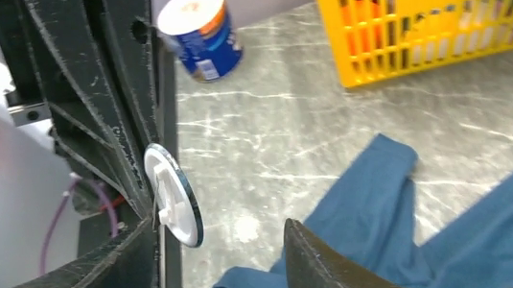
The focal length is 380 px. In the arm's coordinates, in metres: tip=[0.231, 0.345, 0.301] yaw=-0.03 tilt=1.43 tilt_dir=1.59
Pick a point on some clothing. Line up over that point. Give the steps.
Clothing: pixel (478, 257)
Going straight down, the gripper lands at: (218, 228)
Gap right in the image ≈ 0.166 m
Gap up in the image ≈ 0.064 m, ignoring height (the point only appears below the landing spot because of the viewpoint)
Image right, in the arm's axes = (cos(yaw), sin(yaw)) = (cos(-0.03), sin(-0.03)) = (1.000, -0.030)
Image up, in the arm's axes = (-sin(yaw), cos(yaw)) = (0.030, 1.000)
Move = gap right * image right + gap up * image up = 0.166 * (1.000, -0.030) + 0.064 * (0.030, 1.000) = (0.168, 0.059) m
Target = tip + move = (0.231, 0.345) + (0.168, 0.059) = (0.399, 0.404) m
Length of the move = sqrt(0.168^2 + 0.059^2) = 0.178 m
Lined up already (within 0.02 m)? 0.178 >= 0.02, so no
